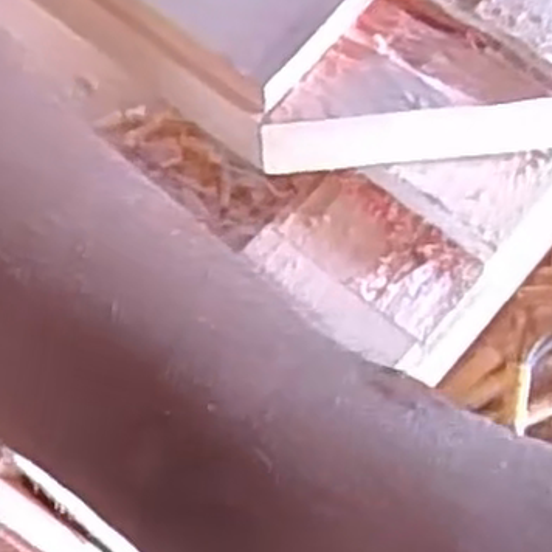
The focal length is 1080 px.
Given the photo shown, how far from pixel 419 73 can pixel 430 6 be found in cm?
2.0

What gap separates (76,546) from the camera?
23.0cm

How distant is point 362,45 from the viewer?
0.972 feet

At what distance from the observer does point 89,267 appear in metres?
0.15

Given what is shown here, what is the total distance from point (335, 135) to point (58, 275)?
0.16 meters

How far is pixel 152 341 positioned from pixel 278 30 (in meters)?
0.16

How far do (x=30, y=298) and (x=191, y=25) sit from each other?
0.504 feet

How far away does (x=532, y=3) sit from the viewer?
340mm

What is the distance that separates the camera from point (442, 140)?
1.010 ft

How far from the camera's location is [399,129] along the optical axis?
29.8 cm

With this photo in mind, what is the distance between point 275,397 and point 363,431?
0.040 feet

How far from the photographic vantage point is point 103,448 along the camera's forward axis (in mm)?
148

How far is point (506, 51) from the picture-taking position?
0.953ft

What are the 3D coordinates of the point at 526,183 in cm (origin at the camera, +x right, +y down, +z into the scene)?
(7.2, -2.7, 31.7)

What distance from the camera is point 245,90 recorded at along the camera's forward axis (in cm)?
28.6

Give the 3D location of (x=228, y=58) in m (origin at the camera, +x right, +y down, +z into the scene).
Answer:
(-0.013, -0.057, 0.283)

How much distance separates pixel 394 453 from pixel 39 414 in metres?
0.06

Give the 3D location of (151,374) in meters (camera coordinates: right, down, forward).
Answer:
(-0.017, 0.013, 0.144)
